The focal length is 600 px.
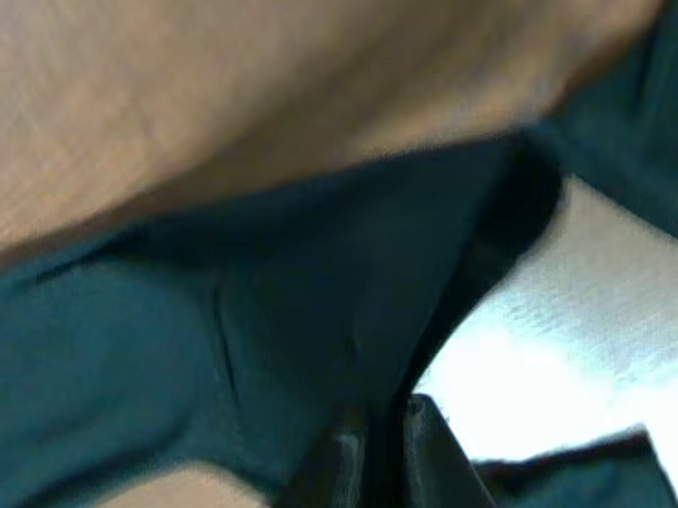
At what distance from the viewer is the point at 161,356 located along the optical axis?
0.996ft

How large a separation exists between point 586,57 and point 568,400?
0.14m

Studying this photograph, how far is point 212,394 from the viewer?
29.9cm

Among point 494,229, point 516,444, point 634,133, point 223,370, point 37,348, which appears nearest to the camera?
point 634,133

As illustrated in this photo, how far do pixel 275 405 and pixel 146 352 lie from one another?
7.2 cm

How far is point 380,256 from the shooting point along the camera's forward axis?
250 millimetres

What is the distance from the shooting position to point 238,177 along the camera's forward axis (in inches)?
10.38

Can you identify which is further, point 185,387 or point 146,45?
point 185,387

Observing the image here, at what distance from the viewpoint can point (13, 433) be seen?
345mm

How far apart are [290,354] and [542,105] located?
0.15m

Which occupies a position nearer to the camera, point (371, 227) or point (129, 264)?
point (371, 227)

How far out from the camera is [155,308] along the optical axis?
0.30m

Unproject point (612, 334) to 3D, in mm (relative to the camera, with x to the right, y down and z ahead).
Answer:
(107, 31, 226)

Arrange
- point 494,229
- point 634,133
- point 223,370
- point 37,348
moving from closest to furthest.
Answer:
1. point 634,133
2. point 494,229
3. point 223,370
4. point 37,348

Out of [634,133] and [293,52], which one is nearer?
[634,133]

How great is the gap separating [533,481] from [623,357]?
0.220 ft

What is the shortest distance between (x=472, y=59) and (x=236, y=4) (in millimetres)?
99

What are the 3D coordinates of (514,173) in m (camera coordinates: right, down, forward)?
(0.067, -0.031, 0.222)

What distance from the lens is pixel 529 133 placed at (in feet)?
0.71

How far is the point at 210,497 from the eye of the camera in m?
0.32

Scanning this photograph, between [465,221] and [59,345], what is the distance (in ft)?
0.73

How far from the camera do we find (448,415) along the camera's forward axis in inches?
10.22

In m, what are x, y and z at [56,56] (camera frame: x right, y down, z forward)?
(-0.129, -0.091, 0.279)
